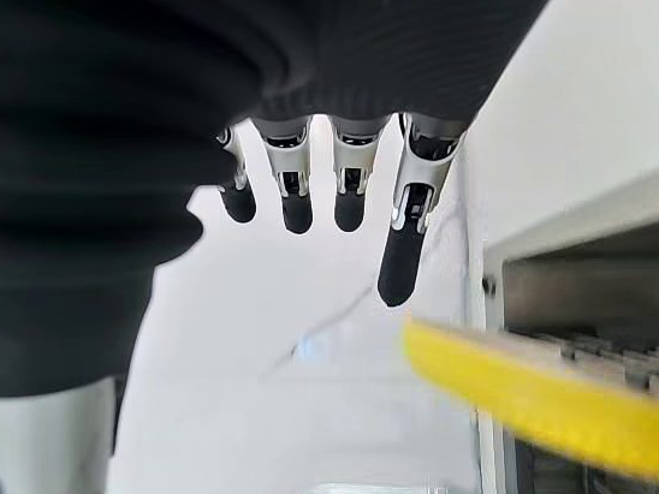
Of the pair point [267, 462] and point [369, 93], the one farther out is point [267, 462].
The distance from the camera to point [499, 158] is 45 centimeters.
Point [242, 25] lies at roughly 6 centimeters from the camera.
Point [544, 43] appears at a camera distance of 34 centimeters.
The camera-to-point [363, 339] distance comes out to 58 centimeters.
